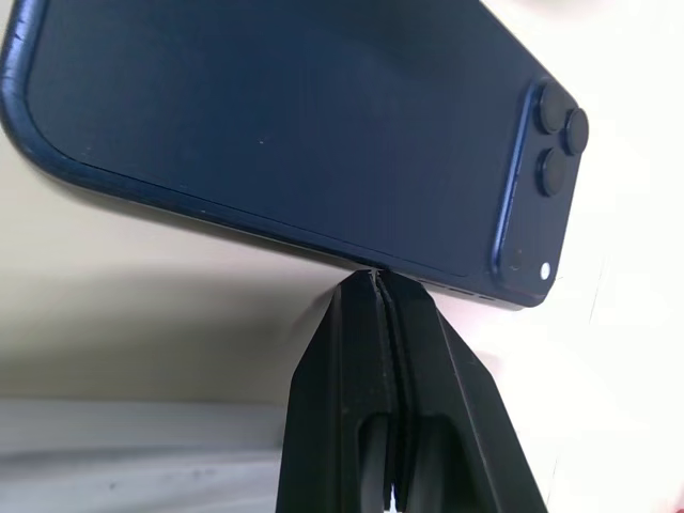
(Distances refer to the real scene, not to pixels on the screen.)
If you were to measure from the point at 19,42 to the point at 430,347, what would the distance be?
0.076 meters

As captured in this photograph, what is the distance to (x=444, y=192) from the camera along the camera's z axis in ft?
0.350

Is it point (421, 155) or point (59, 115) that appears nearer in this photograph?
point (59, 115)

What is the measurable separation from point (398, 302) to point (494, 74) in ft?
0.269

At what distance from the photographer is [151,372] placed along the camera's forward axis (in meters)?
0.082

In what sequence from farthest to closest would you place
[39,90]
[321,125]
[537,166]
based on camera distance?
[537,166], [321,125], [39,90]

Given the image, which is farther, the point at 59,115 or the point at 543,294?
the point at 543,294

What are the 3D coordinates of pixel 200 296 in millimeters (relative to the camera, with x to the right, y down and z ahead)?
(-27, 8, 85)

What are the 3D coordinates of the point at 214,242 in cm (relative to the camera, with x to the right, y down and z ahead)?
(-2.5, -0.3, 8.5)

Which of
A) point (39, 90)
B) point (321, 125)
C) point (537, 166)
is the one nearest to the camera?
point (39, 90)

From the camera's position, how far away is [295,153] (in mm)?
84

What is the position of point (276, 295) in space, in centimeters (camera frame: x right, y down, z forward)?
(-1.3, 0.9, 9.4)

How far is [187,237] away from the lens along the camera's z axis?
82 millimetres

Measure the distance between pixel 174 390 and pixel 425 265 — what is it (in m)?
0.064

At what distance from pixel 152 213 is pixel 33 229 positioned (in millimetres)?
19

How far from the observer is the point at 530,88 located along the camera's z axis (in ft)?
0.424

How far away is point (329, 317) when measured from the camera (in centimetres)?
7.3

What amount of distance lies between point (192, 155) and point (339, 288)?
0.115 feet

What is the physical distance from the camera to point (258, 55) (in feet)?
0.258

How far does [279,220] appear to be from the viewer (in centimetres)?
8.3

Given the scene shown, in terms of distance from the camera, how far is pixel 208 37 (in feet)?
0.242

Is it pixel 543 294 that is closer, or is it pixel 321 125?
pixel 321 125
